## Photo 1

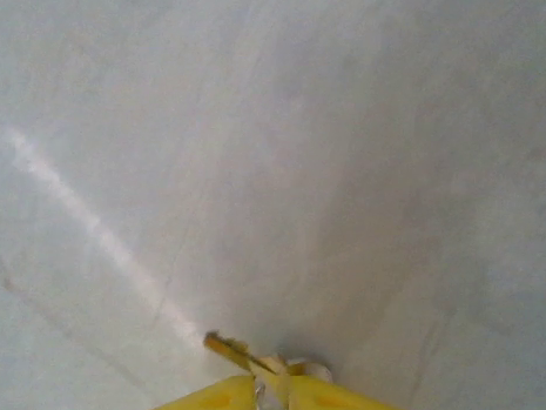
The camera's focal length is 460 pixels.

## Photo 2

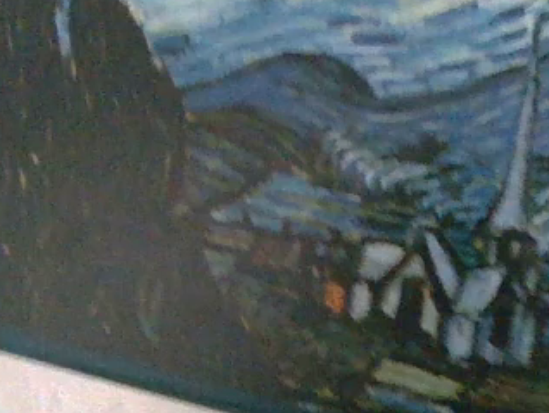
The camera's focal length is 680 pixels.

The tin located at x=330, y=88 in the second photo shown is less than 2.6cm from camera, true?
no
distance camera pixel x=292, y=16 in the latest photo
The distance from the camera to pixel x=292, y=16 in the latest photo is 6.6cm.
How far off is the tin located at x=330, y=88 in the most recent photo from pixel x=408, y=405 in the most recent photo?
Straight-line distance, pixel x=408, y=405 in the most recent photo to the tin located at x=330, y=88 in the most recent photo: 3.0cm.
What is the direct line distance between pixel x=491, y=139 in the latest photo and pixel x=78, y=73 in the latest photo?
In the real scene, pixel x=491, y=139 in the latest photo and pixel x=78, y=73 in the latest photo are separated by 4.1cm, point to point.
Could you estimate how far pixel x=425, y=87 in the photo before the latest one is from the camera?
Pixel x=425, y=87 in the photo before the latest one is at a depth of 7.5cm.
